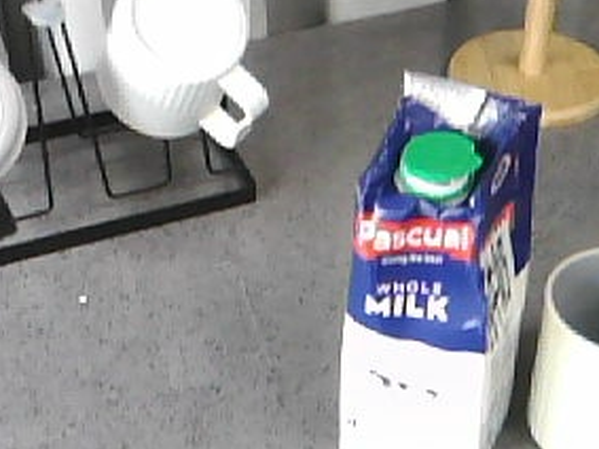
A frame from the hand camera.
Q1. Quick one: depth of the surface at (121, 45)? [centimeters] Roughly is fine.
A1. Approximately 61 centimeters.

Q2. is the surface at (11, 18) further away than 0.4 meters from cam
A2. Yes

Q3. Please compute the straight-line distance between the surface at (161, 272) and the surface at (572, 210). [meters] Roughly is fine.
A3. They're about 0.28 meters apart.

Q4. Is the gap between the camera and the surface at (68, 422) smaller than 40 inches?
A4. Yes

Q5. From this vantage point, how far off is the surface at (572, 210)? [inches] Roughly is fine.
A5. I'd say 27 inches.

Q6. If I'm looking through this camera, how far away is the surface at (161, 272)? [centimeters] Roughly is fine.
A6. Looks like 66 centimeters.

